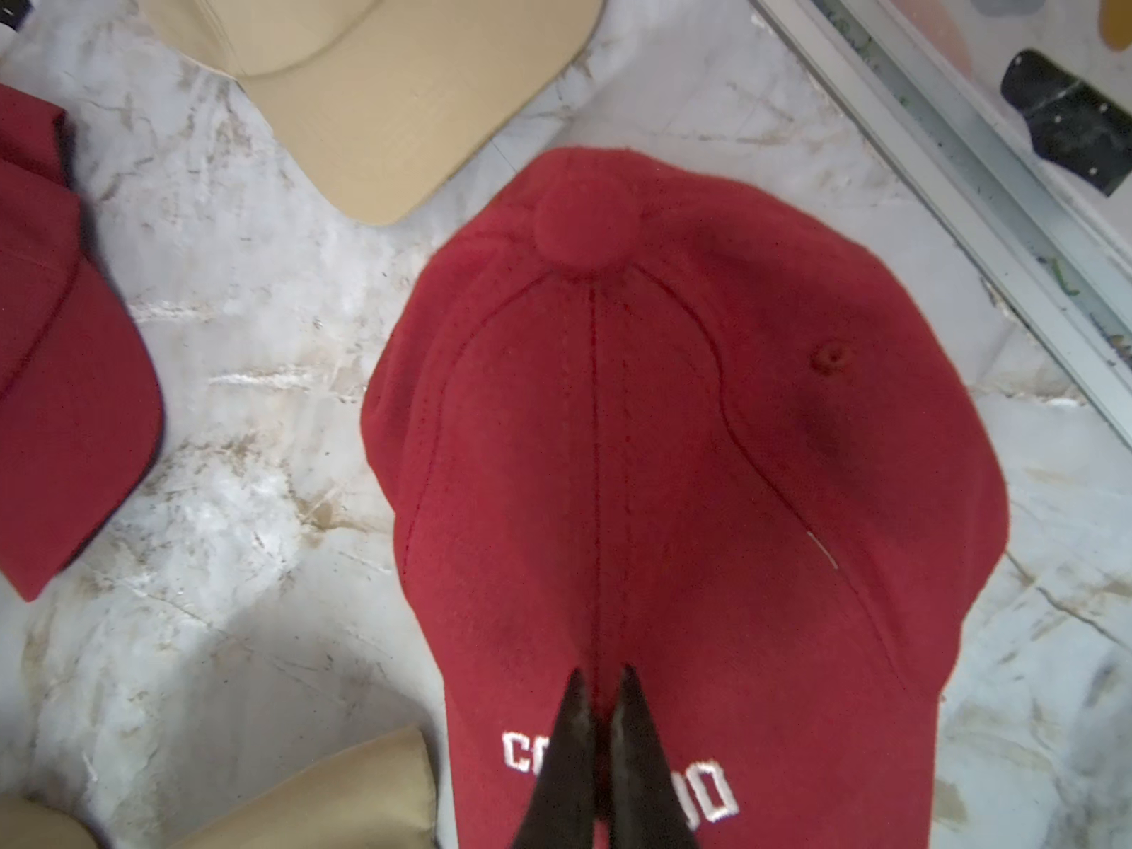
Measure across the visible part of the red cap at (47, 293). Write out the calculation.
Actual span ≈ 24.8 cm
Opposite edges: (47, 103), (47, 581)
Apparent span = 581 − 103 = 478 px
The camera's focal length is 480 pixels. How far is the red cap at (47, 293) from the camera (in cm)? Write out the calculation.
Depth = focal length × actual span ÷ apparent span = 480 × 24.8 ÷ 478 = 24.9 cm
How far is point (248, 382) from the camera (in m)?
0.242
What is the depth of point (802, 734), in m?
0.104
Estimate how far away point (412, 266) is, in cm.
21.7
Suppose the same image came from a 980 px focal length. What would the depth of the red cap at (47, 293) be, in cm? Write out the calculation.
Depth = focal length × actual span ÷ apparent span = 980 × 24.8 ÷ 478 = 50.8 cm
